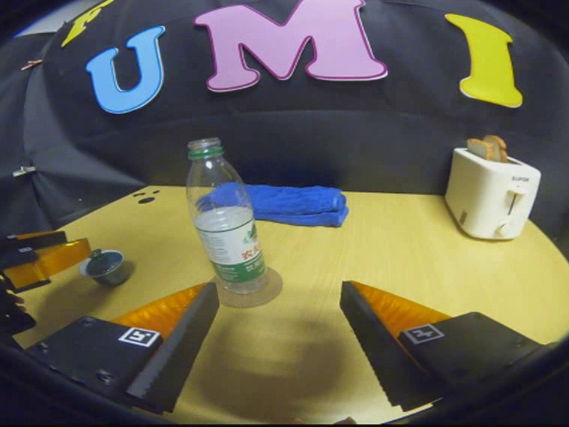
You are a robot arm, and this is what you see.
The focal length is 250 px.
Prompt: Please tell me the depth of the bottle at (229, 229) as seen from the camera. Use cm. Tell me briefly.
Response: Around 25.1 centimetres.

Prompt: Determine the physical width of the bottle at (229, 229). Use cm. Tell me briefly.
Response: Roughly 6.5 centimetres.

